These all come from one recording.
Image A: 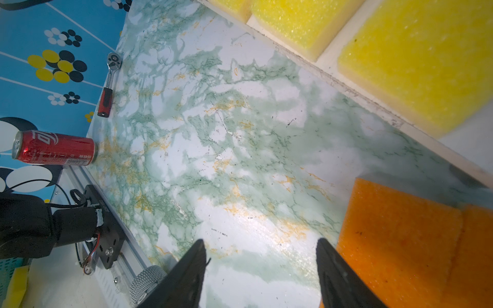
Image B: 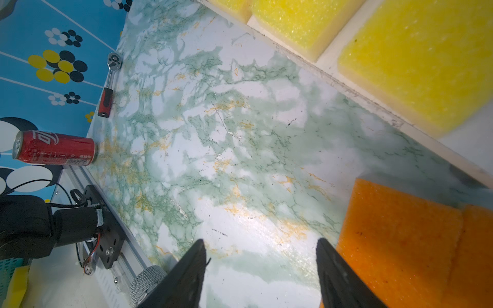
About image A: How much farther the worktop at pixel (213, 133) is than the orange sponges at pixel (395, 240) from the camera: 128 millimeters.
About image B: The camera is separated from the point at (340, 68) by 113 millimeters.
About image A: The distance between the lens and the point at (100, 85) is 526 millimeters.
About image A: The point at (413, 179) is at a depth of 145 millimeters.
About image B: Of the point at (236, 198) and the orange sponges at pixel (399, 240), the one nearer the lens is the orange sponges at pixel (399, 240).
